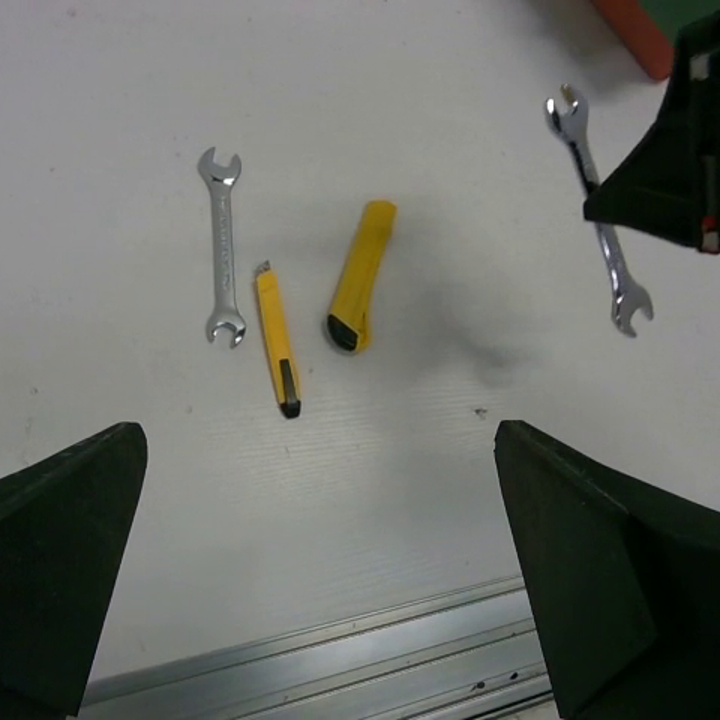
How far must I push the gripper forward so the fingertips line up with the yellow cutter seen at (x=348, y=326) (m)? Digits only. 0.194
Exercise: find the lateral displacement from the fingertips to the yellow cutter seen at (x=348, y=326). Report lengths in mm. right by 11
